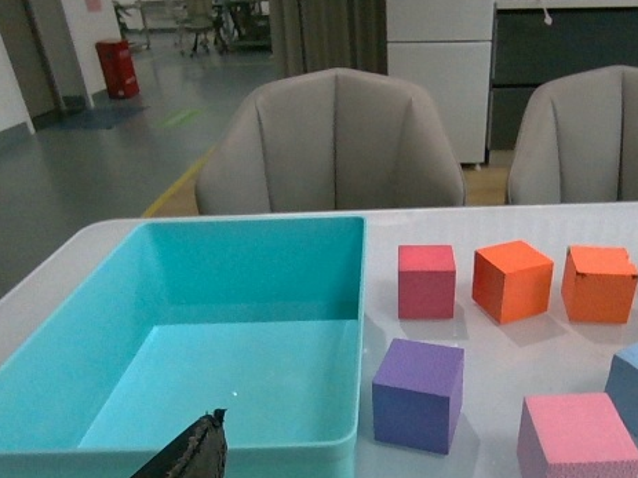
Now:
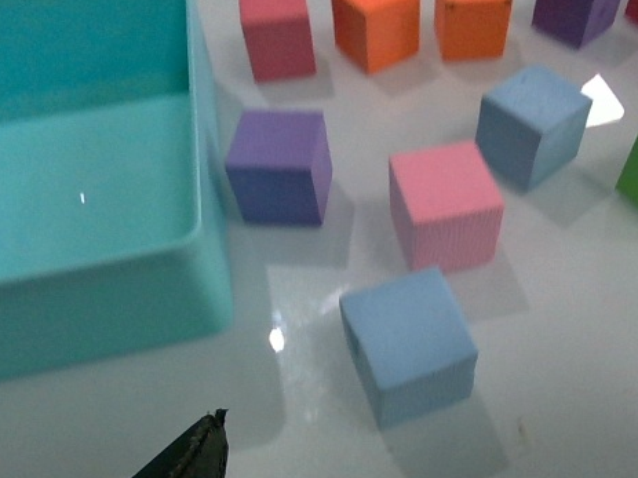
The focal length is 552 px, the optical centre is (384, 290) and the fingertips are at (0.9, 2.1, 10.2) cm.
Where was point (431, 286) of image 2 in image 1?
out of view
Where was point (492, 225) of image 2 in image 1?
out of view
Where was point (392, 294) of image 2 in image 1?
out of view
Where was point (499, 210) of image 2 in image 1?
[635, 465]
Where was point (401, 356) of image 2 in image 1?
out of view
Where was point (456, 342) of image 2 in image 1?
out of view
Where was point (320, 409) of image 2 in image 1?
out of view
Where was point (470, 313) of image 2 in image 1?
out of view
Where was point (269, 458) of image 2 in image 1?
out of view
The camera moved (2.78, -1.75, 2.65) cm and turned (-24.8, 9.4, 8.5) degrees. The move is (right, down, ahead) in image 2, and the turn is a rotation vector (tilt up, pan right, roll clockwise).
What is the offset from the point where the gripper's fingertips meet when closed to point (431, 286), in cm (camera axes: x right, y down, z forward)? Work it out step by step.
In image 1: out of view, so can't triangulate
Estimated depth ≈ 30.1 cm
Right of the camera = (x - centre x) × depth / focal length = (431 - 384) × 30.1 / 552 = 2.6 cm
Down from the camera = (y - centre y) × depth / focal length = (286 - 290) × 30.1 / 552 = -0.2 cm
Offset = (right, down, depth) - fingertips = (2.6, -0.2, 30.1) - (0.9, 2.1, 10.2) = (1.7, -2.3, 19.9) cm
Would closing now pinch that exact spot? no
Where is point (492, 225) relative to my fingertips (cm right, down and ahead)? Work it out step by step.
In image 1: out of view, so can't triangulate
Estimated depth ≈ 34.7 cm
Right of the camera = (x - centre x) × depth / focal length = (492 - 384) × 34.7 / 552 = 6.8 cm
Down from the camera = (y - centre y) × depth / focal length = (225 - 290) × 34.7 / 552 = -4.1 cm
Offset = (right, down, depth) - fingertips = (6.8, -4.1, 34.7) - (0.9, 2.1, 10.2) = (5.9, -6.2, 24.5) cm
Would closing now pinch that exact spot? no
